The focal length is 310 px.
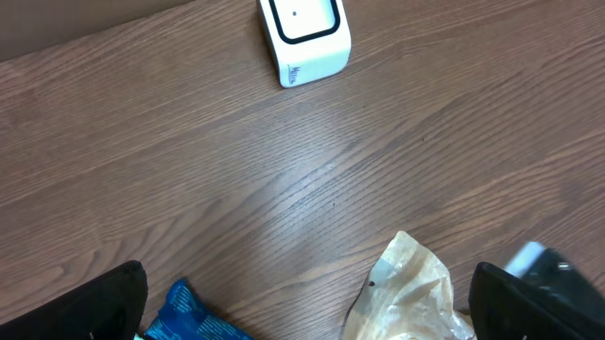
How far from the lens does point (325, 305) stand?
358mm

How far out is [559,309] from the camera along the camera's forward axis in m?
0.062

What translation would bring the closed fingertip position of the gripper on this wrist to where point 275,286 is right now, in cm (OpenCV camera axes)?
(-3.2, 10.0, 26.0)

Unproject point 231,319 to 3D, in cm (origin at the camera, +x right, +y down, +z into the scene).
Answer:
(-8.2, 16.8, 34.6)

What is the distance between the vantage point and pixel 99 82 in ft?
1.224

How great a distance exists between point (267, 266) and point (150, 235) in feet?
0.457

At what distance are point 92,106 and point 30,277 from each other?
20.3 centimetres

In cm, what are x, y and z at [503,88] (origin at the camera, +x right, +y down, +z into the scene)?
(27.8, -11.6, 42.4)

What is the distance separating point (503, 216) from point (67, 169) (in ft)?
1.769

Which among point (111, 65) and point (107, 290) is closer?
point (107, 290)

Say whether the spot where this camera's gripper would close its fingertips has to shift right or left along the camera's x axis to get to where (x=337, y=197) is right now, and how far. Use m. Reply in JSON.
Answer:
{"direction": "right", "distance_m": 0.041}

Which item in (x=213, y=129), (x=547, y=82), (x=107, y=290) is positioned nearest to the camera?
(x=107, y=290)

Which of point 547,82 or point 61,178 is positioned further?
point 547,82

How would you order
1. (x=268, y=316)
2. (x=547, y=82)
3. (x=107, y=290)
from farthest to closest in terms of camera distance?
(x=547, y=82) → (x=268, y=316) → (x=107, y=290)

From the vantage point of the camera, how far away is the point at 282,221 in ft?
1.207

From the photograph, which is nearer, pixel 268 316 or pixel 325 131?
pixel 268 316

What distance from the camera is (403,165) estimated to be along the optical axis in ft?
1.288

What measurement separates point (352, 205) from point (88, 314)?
1.085 ft

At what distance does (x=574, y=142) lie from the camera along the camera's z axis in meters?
0.422

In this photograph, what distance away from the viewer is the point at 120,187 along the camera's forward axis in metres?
0.356

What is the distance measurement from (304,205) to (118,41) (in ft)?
1.024

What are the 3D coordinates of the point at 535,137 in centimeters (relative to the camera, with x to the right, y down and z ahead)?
(31.8, -4.6, 41.8)

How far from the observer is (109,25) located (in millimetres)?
385

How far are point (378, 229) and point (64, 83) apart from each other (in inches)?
16.60

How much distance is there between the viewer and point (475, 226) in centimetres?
39.0

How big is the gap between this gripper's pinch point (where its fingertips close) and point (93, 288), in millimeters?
54

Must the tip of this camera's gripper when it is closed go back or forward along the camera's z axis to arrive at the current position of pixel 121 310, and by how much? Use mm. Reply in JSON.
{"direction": "back", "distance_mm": 25}
